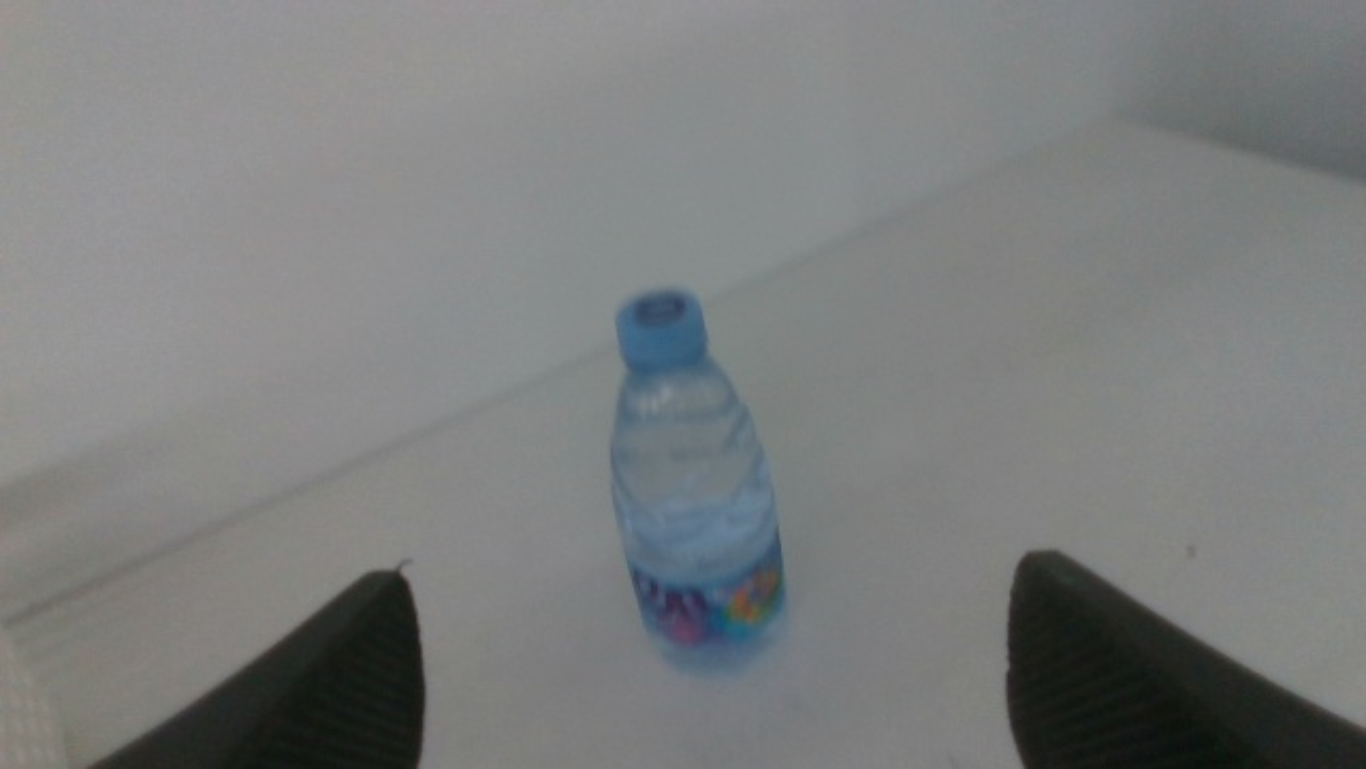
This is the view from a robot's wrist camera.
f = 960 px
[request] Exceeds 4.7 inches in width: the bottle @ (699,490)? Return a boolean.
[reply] False
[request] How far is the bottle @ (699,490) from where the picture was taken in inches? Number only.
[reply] 14.0
